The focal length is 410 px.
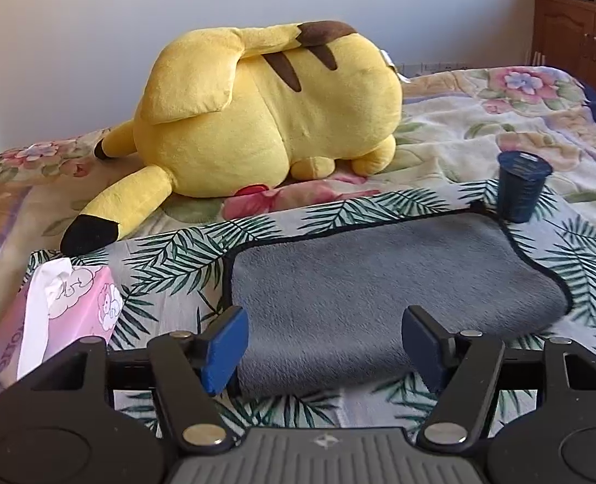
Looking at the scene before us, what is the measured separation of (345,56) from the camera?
50.3 cm

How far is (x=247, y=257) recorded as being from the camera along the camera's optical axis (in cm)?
39.7

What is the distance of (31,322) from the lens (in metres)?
0.243

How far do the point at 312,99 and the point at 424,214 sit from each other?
211mm

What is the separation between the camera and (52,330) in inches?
10.53

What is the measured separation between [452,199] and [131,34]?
1322 millimetres

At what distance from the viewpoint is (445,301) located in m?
0.323

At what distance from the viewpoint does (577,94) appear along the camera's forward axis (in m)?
0.740

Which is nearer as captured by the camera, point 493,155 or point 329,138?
point 329,138

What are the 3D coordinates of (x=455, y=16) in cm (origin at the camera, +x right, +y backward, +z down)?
(62.5, -137.2, -90.8)

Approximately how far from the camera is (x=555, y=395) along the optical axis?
0.064 m

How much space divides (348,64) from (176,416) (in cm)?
51.7

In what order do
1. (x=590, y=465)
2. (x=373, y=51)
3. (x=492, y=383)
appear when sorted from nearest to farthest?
(x=590, y=465)
(x=492, y=383)
(x=373, y=51)

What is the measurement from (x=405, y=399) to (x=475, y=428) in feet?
0.749

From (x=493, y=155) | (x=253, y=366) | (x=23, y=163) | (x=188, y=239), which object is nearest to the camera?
(x=253, y=366)

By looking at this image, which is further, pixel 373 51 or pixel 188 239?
pixel 373 51

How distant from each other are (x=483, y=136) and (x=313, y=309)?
0.482m

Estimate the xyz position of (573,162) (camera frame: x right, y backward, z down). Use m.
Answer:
(0.451, -0.551, -0.127)

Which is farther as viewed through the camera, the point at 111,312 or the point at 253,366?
the point at 111,312

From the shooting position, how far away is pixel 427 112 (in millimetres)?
715

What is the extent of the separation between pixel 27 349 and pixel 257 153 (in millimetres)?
362

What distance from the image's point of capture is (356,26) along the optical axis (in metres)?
1.369

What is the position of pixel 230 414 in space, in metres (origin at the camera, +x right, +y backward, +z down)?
(-0.049, -0.269, 0.122)
